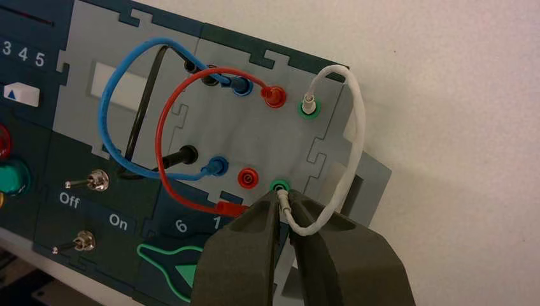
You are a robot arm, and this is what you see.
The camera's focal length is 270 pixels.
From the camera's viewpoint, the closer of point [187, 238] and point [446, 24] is point [187, 238].
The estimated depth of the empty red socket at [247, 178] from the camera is 18.3 cm.
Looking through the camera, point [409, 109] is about 23.8 cm away.
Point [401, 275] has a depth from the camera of 7.0 cm.
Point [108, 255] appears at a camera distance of 21.4 cm.
